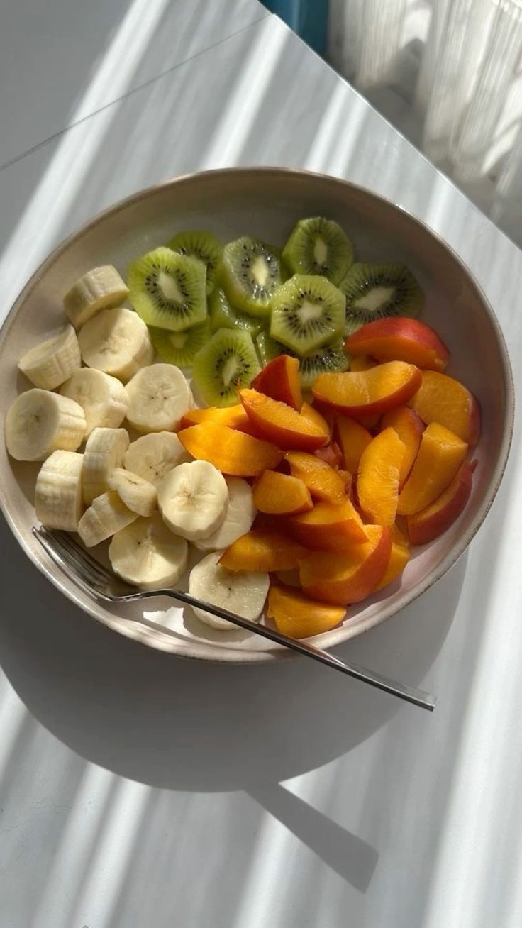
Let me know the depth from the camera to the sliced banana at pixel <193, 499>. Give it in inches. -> roughly 21.0 inches
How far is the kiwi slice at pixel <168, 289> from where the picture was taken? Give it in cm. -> roughly 58.9 centimeters
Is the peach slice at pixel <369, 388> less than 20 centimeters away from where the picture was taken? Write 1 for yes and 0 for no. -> 0
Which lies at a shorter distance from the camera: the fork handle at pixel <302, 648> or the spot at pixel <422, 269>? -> the fork handle at pixel <302, 648>
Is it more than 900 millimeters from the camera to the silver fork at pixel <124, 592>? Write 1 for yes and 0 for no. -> 0
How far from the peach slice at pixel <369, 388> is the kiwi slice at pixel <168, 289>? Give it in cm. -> roughly 11.2 centimeters
